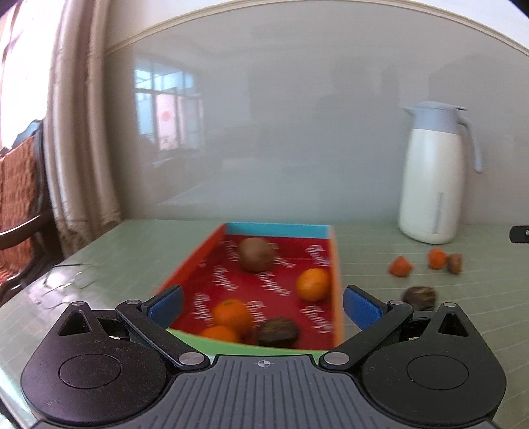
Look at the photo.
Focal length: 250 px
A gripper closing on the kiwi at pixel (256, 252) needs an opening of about 5.0 centimetres.
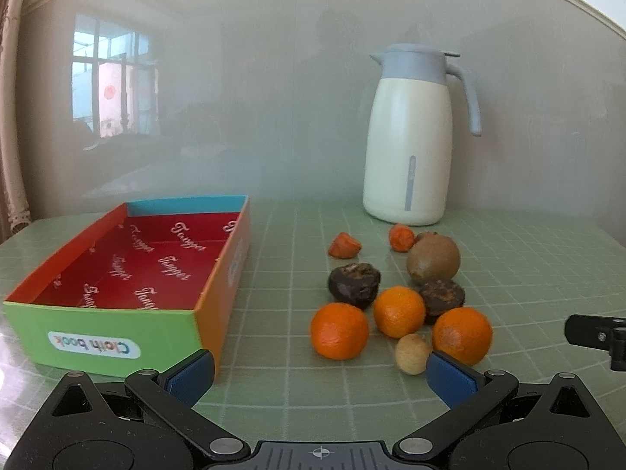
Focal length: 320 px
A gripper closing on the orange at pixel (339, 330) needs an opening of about 3.8 centimetres.
